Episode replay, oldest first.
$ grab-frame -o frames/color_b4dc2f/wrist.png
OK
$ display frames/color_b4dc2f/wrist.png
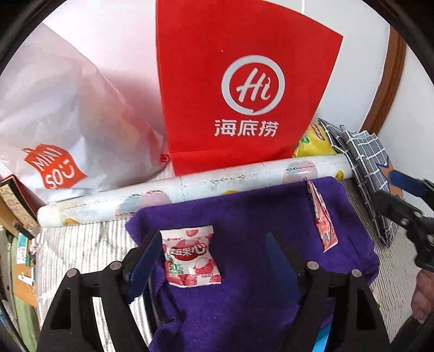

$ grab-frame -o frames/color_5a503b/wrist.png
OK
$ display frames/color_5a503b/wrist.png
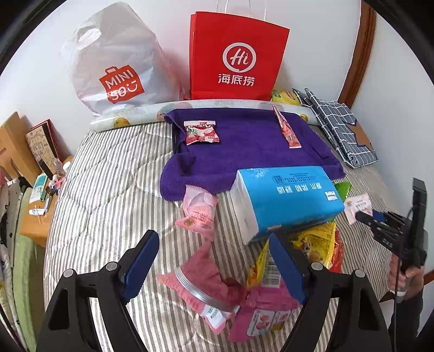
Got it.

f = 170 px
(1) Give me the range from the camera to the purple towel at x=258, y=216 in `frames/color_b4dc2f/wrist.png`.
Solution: 230 mm.
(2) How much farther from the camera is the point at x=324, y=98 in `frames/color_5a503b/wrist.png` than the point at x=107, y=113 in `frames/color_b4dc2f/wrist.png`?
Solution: 385 mm.
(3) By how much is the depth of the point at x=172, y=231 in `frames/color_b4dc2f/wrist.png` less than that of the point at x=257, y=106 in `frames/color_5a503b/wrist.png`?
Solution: 173 mm.
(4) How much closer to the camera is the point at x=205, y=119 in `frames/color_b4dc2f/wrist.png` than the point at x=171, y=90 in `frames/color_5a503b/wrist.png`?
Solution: 147 mm.
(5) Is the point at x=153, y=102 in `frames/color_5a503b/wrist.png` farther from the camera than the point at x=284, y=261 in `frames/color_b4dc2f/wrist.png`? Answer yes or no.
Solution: Yes.
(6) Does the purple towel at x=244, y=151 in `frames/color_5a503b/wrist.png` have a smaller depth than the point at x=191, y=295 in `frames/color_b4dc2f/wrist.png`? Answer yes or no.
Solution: No.
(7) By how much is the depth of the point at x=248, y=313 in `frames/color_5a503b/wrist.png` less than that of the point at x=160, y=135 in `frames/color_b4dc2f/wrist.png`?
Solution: 178 mm.
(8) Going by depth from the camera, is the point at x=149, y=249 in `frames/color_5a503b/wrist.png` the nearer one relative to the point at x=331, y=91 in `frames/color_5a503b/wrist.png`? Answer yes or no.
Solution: Yes.
